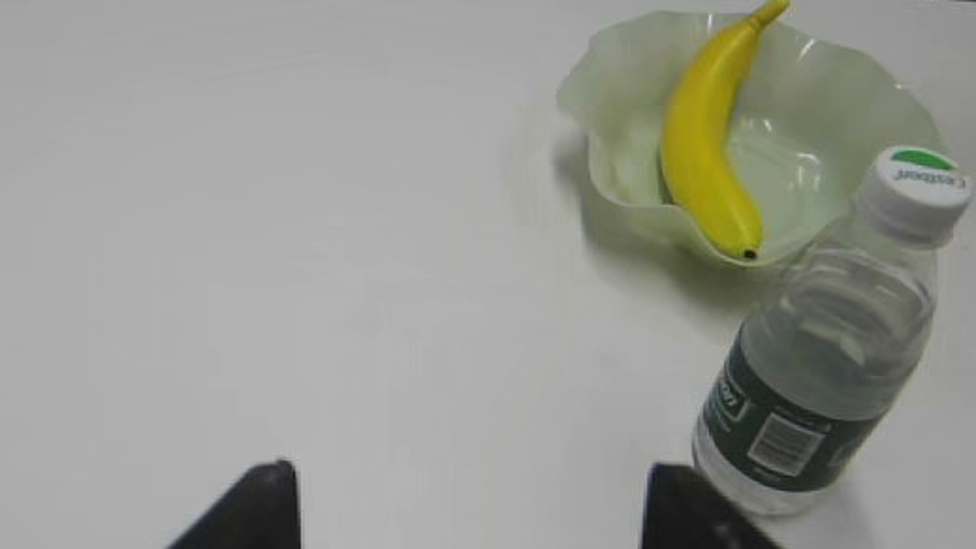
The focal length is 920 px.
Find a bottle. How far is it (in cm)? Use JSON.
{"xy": [817, 363], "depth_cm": 33.3}
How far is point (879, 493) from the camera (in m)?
0.416
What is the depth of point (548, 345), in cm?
45.9
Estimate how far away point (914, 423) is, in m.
0.445
